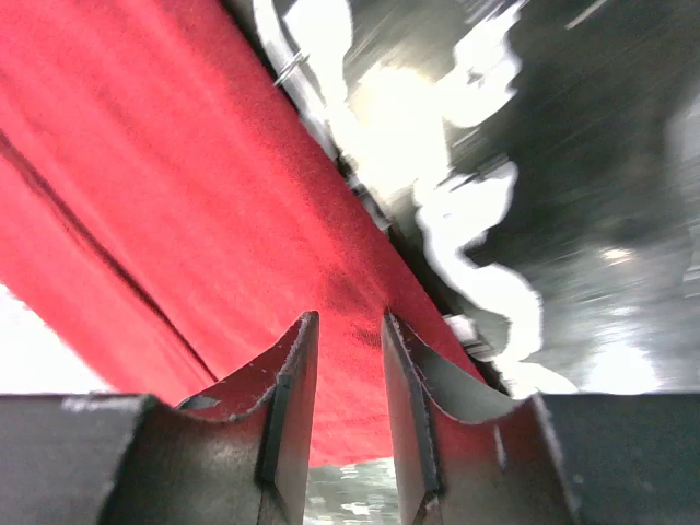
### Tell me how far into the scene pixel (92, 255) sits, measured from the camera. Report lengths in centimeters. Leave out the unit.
19.6

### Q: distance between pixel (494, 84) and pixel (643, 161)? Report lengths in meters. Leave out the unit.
0.037

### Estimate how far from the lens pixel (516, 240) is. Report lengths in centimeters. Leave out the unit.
11.7

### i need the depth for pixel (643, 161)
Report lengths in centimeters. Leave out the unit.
9.4

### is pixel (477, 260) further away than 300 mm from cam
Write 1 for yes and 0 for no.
0

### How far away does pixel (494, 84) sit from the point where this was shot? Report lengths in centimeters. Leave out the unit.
10.0

